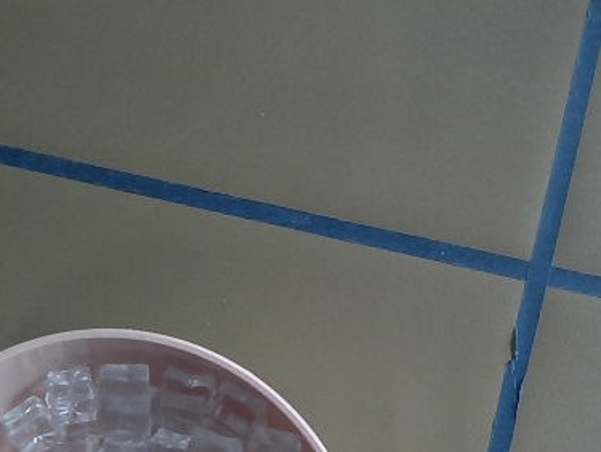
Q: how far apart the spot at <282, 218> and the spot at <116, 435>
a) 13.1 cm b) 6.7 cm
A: a
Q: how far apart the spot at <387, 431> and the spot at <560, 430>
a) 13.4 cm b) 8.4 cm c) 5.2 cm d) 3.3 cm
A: b
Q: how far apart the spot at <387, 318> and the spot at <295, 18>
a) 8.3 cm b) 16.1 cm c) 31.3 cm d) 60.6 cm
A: b
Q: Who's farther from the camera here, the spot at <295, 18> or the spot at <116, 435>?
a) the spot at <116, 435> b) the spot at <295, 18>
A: b
